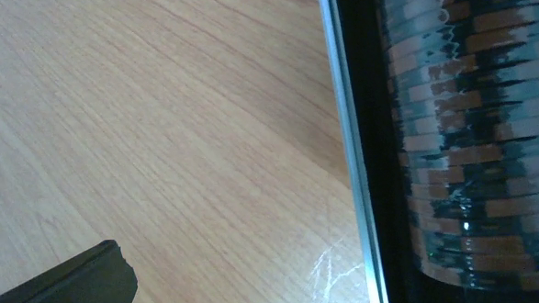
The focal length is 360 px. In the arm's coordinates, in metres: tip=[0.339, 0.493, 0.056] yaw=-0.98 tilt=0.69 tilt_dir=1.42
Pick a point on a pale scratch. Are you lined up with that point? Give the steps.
Pale scratch: at (330, 283)
Going straight down, the gripper lands at: (352, 228)
Error right in the picture ≈ -0.009 m
Error up in the picture ≈ -0.023 m
Picture right, in the arm's axes = (cos(yaw), sin(yaw)) = (cos(-0.98), sin(-0.98)) = (0.557, -0.830)
Picture up, in the arm's axes = (-sin(yaw), cos(yaw)) = (0.830, 0.557)
Move = error right × picture right + error up × picture up = -0.009 × (0.557, -0.830) + (-0.023) × (0.830, 0.557) = (-0.024, -0.005) m
New position = tip + move = (0.339, 0.493) + (-0.024, -0.005) = (0.315, 0.488) m
Length of the move = √((-0.024)² + (-0.005)²) = 0.025 m
Lined up (within 0.02 m)? 0.025 ≥ 0.02, so no
